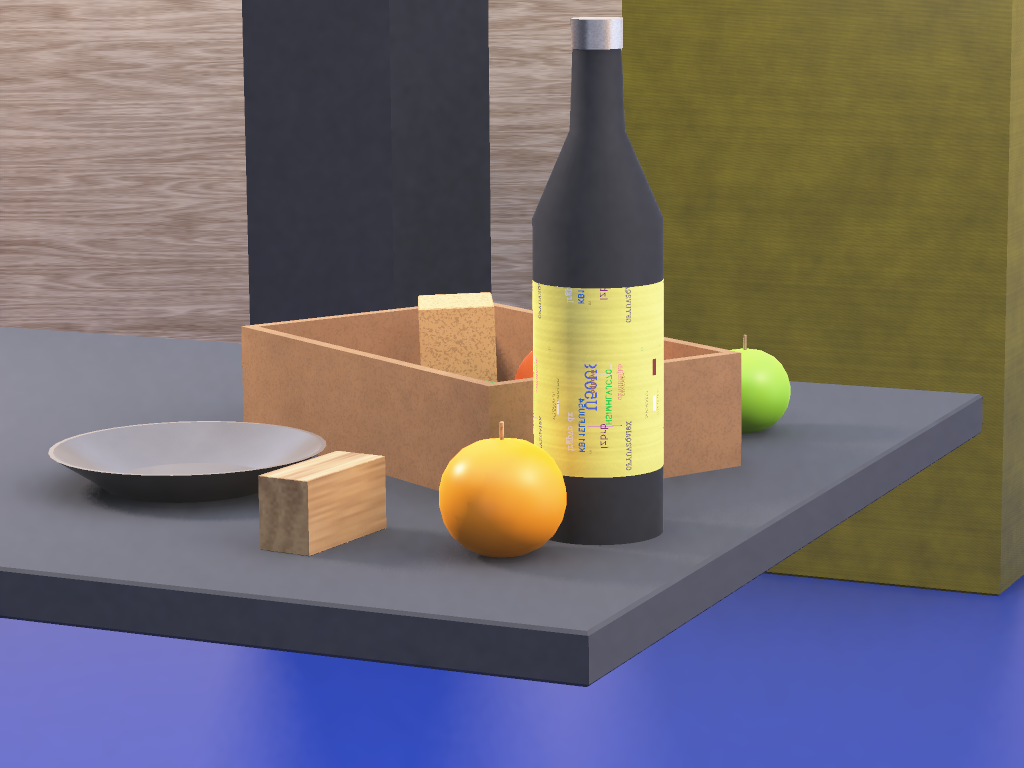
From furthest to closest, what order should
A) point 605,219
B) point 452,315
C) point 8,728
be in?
point 8,728, point 452,315, point 605,219

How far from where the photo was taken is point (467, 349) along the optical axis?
190.4cm

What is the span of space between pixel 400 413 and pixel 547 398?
0.20 meters

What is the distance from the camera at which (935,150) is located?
4.02 meters

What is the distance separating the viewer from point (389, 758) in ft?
11.08

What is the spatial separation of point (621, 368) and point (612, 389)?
1.3 centimetres

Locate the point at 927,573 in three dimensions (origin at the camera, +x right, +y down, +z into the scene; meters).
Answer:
(0.590, 0.269, 4.128)

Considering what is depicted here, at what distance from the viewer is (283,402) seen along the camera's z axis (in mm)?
1979

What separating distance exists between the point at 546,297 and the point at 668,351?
0.915ft

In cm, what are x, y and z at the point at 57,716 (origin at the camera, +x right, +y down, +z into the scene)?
(-55.6, 40.6, 355.6)

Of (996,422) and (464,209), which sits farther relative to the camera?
(464,209)

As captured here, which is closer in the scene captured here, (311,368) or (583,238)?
(583,238)

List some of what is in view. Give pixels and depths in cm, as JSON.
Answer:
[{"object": "block", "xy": [322, 503], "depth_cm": 166.9}, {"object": "plate", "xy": [185, 457], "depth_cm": 191.1}]

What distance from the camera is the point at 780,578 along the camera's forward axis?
13.804ft

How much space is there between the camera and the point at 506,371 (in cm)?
209.4

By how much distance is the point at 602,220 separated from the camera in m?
1.65

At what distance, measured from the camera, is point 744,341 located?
2.00 metres

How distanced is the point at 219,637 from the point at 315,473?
5.16 inches
